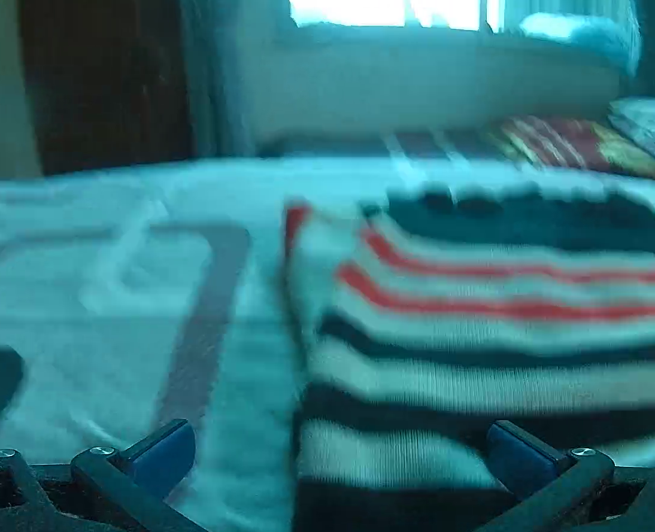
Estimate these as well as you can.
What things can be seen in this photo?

A striped knitted item, a bed with a patterned sheet, a bright window, a dark brown panel that may be a door, some fabrics in the background and the gripper's two fingers.

please estimate depth for the bedsheet at x=72, y=274
[meters]

0.274 m

Point x=149, y=63 is less than 4 m from camera, true? Answer yes or no.

yes

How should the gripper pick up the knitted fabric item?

Pinch a fold of the fabric gently and lift it slowly so the knit doesn't snag or stretch.

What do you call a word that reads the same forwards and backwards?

A palindrome

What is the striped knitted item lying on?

On the bedsheet

